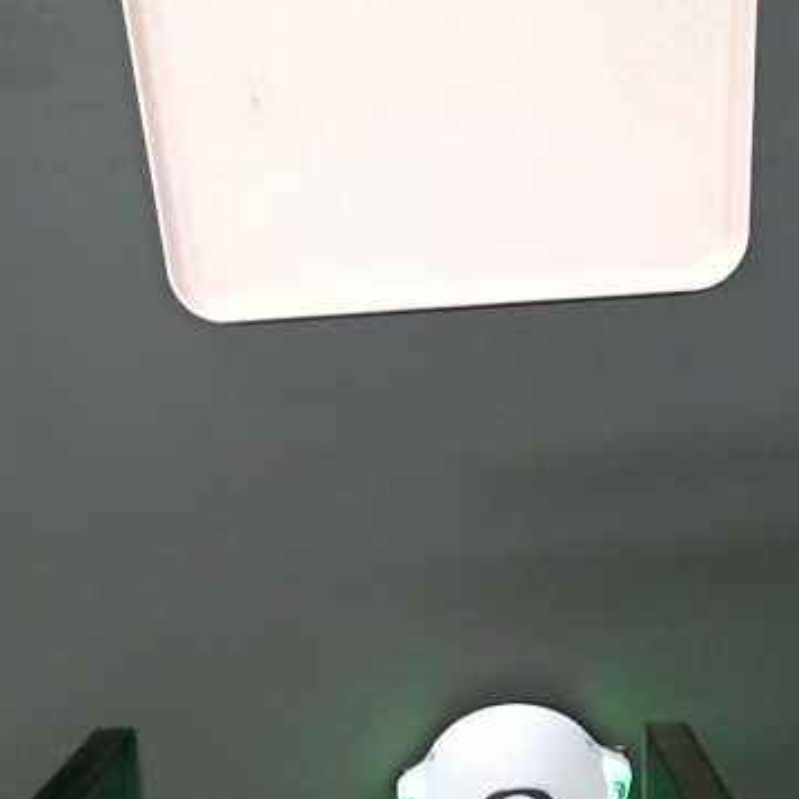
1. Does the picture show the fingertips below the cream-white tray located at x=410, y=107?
Yes.
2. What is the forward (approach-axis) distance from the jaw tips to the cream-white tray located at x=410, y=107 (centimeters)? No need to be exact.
About 39 centimeters.
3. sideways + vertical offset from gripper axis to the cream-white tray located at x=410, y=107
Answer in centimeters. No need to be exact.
1 centimeter left and 20 centimeters up.
